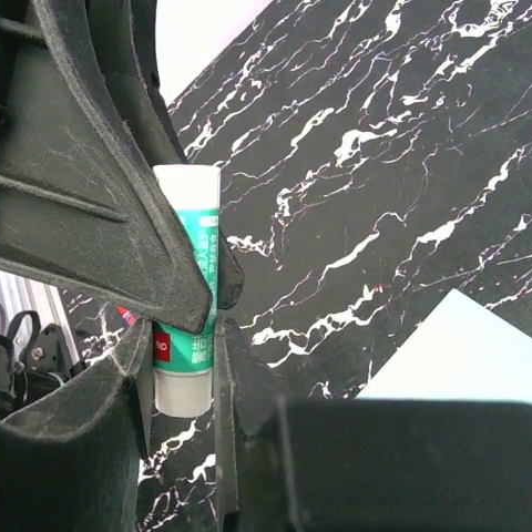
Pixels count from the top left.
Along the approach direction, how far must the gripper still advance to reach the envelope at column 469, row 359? About 7.5 cm.
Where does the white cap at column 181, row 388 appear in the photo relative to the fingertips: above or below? Below.
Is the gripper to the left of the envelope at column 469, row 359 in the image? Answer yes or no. Yes.
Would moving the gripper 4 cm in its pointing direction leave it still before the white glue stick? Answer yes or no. No.
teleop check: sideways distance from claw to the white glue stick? Right by 0.2 cm.
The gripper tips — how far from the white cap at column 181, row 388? About 2.0 cm.
